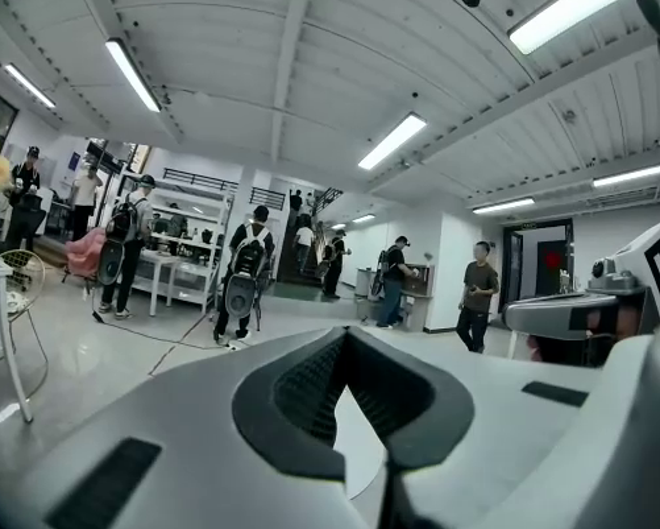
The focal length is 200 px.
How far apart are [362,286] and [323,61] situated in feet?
14.69

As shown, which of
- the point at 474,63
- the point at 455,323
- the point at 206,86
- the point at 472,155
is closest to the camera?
the point at 474,63

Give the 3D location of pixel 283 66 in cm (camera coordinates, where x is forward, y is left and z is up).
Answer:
(120.2, 44.2, 168.9)

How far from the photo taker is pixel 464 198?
3639mm

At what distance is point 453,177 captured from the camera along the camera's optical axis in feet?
9.56

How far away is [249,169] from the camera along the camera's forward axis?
3309 mm

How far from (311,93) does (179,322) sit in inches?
125.43

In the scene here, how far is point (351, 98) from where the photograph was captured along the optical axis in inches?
67.20

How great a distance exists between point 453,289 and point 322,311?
8.888 feet

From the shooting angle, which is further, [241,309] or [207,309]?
[207,309]

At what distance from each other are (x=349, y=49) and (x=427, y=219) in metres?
3.45

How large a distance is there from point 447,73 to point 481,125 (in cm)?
70.5

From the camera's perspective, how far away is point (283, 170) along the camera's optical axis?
3477mm

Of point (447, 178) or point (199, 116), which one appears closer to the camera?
point (199, 116)

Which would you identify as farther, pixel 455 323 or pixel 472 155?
pixel 455 323

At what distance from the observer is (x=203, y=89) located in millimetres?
1688

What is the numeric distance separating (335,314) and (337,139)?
126.60 inches

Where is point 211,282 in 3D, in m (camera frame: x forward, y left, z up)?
(3.183, 2.017, -0.360)

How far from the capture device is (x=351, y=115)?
6.537ft

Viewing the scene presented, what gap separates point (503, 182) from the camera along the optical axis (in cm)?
259.3

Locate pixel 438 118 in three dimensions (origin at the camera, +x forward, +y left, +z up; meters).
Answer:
(1.691, -1.234, 1.642)

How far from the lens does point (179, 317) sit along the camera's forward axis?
238.0cm

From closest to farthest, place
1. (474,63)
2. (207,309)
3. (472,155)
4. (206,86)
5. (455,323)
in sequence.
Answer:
1. (474,63)
2. (206,86)
3. (472,155)
4. (207,309)
5. (455,323)
